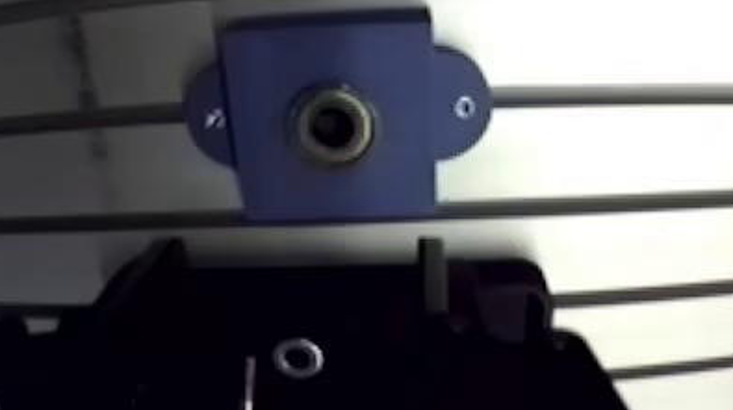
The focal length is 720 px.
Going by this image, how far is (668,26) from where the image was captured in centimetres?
25.6

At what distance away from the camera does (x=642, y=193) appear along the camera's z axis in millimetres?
291

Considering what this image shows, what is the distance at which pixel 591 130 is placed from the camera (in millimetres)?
279

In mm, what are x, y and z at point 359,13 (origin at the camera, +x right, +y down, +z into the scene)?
(-3, -69, 251)

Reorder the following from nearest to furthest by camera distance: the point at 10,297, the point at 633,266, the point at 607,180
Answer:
1. the point at 607,180
2. the point at 633,266
3. the point at 10,297

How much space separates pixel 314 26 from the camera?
0.790ft

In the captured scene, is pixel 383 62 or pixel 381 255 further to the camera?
pixel 381 255

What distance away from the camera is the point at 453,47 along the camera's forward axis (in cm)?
26.3

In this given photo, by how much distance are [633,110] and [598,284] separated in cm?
8.6

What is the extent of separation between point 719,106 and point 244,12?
0.197 meters

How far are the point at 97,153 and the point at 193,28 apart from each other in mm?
72

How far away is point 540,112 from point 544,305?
8.3 cm

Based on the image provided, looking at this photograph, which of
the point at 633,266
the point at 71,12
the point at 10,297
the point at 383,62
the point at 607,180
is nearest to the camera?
the point at 383,62

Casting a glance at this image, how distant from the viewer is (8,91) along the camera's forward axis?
0.280 meters

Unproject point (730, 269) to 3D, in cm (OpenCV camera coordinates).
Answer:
(17.3, 3.2, 30.8)

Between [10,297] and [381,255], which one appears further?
[10,297]

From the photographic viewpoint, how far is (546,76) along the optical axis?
0.882 ft

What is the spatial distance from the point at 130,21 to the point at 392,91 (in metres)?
0.109

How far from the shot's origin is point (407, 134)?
0.845 ft

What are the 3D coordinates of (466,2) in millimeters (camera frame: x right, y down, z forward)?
(37, -76, 257)

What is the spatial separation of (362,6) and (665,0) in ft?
0.386

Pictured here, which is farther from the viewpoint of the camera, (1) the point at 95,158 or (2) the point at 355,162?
(1) the point at 95,158

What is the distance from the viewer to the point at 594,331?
1.072ft
